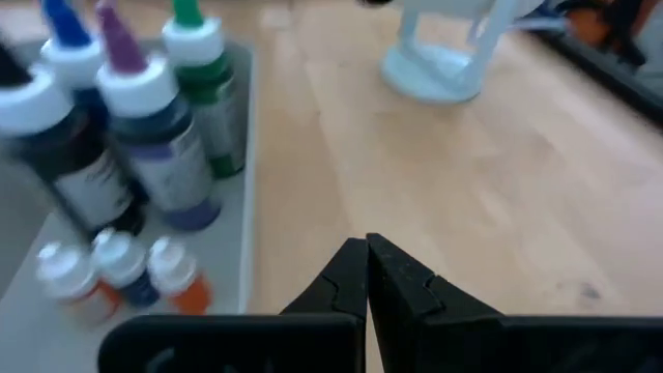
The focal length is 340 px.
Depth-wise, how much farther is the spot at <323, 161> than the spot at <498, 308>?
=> 71 mm
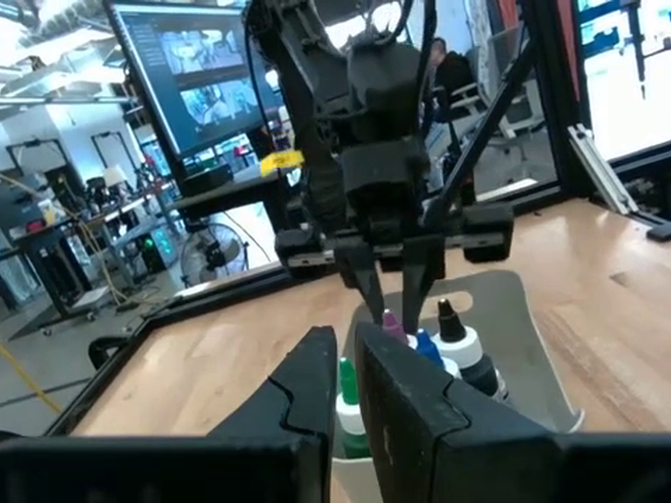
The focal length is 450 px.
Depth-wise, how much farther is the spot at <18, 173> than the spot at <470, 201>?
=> 3385 mm
